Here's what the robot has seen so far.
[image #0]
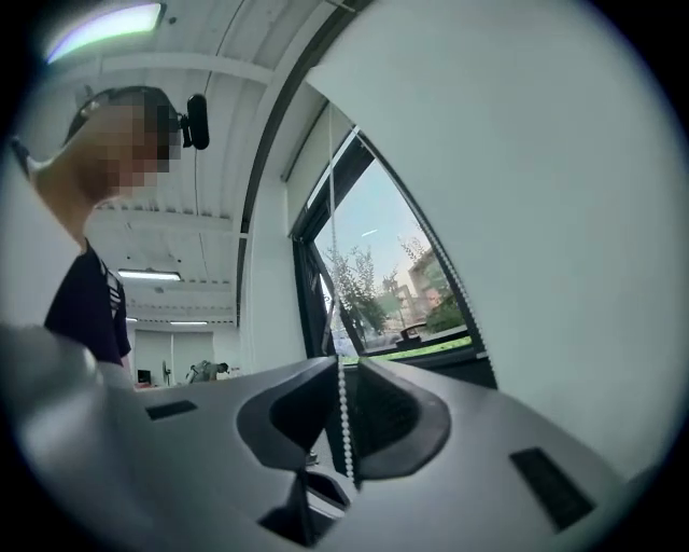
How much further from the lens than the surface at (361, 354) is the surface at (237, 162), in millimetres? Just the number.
381
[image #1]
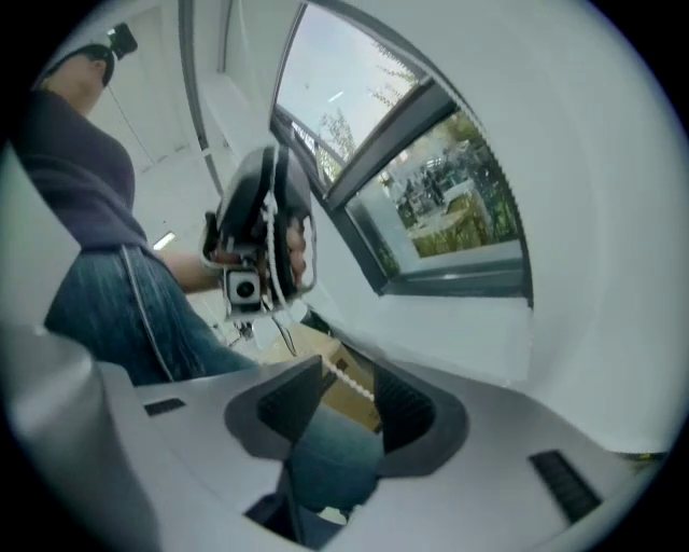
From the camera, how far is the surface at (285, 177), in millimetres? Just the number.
95
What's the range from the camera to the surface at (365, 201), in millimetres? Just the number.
945
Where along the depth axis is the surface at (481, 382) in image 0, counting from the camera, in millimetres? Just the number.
224
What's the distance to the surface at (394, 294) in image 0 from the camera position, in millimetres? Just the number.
647
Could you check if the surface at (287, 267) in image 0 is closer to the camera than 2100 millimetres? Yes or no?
yes
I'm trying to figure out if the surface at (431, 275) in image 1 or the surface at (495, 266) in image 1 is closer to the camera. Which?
surface at (495, 266) in image 1
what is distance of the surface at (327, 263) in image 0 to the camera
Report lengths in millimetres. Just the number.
914
